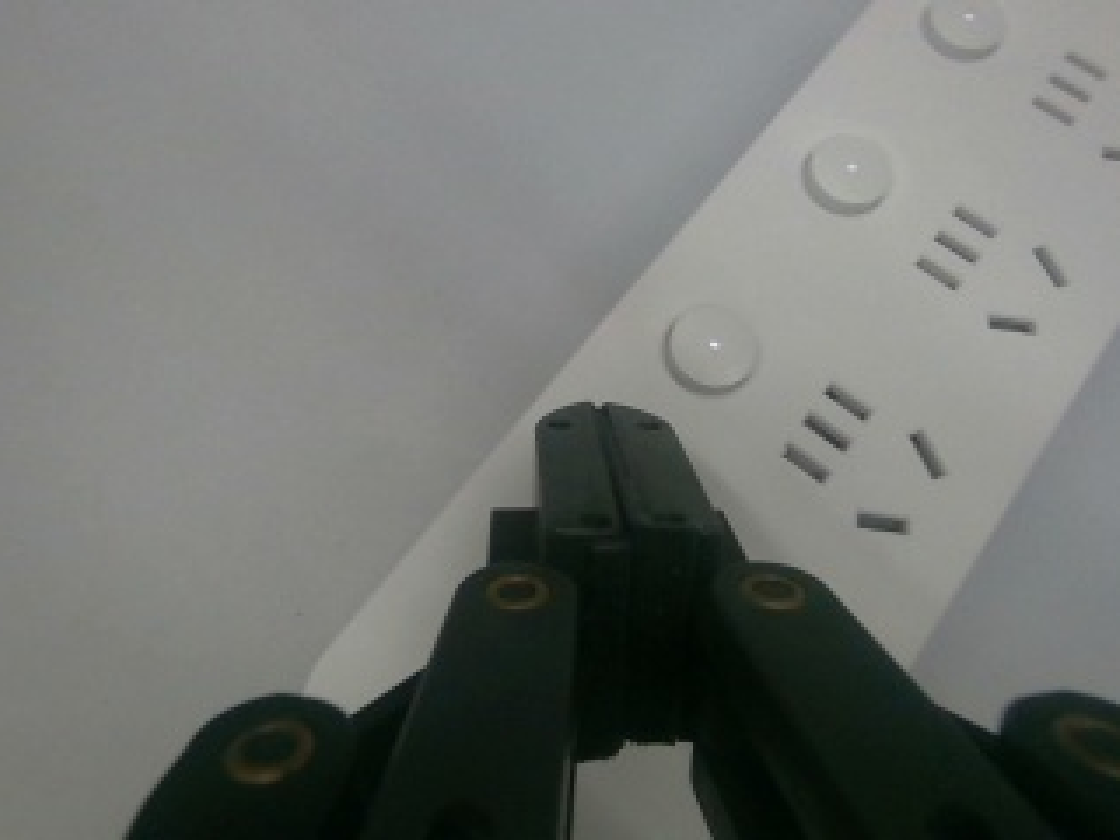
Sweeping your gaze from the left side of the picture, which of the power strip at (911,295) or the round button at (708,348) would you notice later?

the power strip

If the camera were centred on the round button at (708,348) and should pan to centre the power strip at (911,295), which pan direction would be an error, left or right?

left

